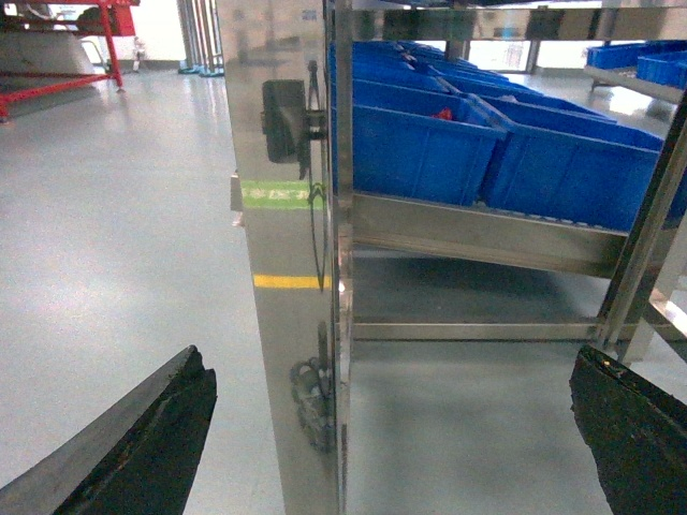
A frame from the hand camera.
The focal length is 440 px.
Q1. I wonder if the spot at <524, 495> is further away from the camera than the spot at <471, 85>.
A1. no

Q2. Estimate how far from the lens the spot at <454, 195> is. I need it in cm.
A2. roughly 87.0 centimeters

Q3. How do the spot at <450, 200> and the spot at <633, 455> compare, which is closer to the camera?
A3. the spot at <633, 455>

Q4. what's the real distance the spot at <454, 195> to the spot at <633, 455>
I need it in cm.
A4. roughly 82.4 centimeters

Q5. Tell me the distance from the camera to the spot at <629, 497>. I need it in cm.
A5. roughly 8.2 centimeters

